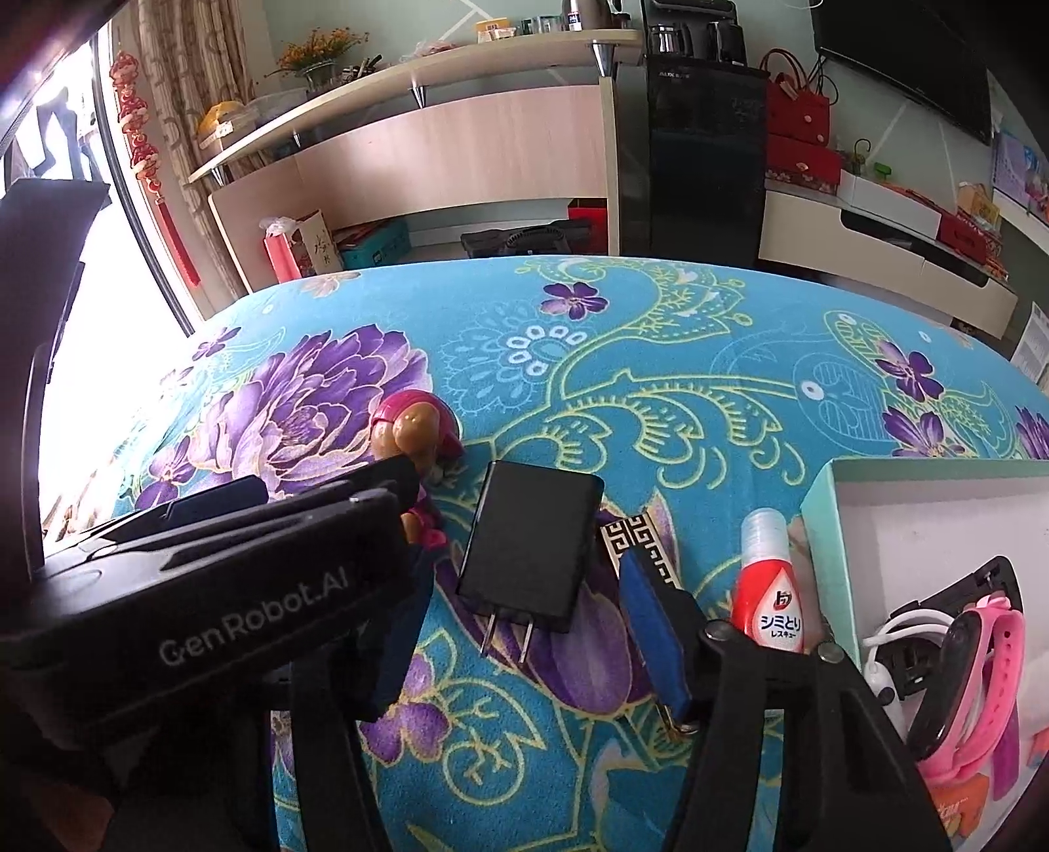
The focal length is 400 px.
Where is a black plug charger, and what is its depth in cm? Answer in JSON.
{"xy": [532, 550], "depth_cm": 12.3}
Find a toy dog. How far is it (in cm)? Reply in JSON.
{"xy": [420, 434], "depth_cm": 14.9}
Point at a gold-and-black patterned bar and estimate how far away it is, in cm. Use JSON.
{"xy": [630, 532], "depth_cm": 13.6}
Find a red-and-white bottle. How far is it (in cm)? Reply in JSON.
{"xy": [768, 597], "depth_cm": 10.6}
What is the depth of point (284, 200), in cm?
110.0
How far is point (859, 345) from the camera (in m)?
0.19
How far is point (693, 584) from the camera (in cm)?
13.3
